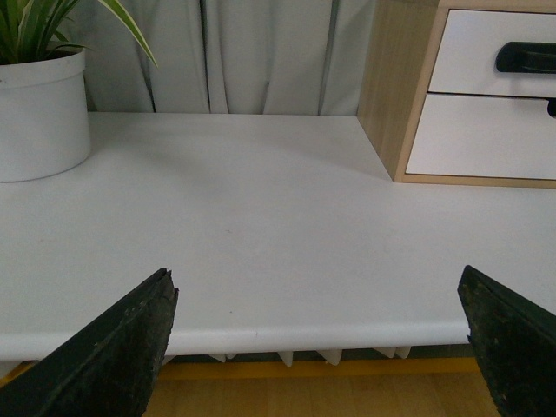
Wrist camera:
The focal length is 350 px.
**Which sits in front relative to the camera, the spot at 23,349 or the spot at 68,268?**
The spot at 23,349 is in front.

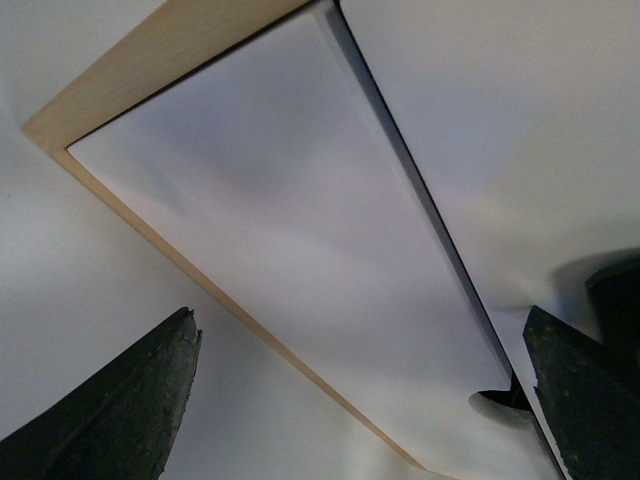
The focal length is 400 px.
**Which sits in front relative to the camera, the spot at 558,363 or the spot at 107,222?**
The spot at 558,363 is in front.

